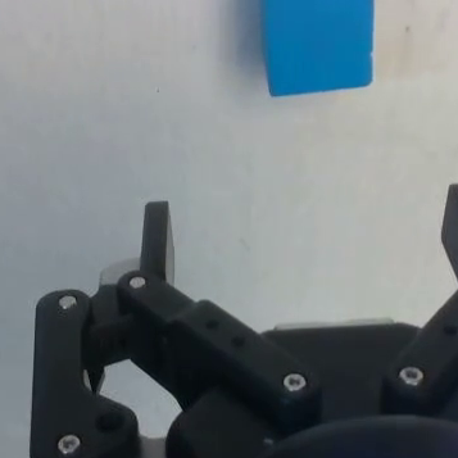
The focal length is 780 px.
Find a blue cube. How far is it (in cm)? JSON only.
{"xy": [318, 41], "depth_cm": 36.0}
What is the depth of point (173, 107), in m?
0.433
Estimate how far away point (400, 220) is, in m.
0.478
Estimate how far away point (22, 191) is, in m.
0.468
